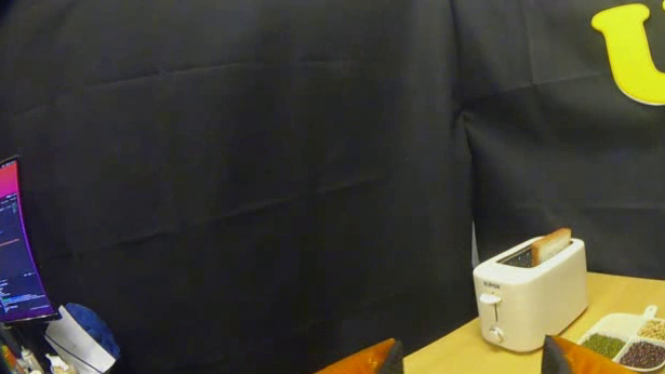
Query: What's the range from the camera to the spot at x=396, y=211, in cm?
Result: I'd estimate 87.1 cm.
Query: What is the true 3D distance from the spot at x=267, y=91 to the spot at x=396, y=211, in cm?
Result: 45.8 cm
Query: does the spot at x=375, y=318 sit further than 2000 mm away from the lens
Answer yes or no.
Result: no
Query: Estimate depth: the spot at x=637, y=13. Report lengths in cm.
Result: About 48.9 cm from the camera.
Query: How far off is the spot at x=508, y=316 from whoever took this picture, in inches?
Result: The spot at x=508, y=316 sits about 17.1 in away.
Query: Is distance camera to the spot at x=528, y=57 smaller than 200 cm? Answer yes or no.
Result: yes
